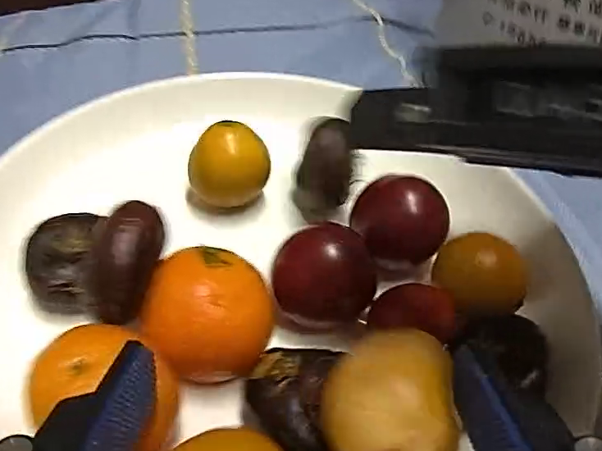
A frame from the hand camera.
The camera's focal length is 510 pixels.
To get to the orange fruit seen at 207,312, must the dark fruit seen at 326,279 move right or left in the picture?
Left
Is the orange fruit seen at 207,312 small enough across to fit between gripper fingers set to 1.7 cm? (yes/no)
No
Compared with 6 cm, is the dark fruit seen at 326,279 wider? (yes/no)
No
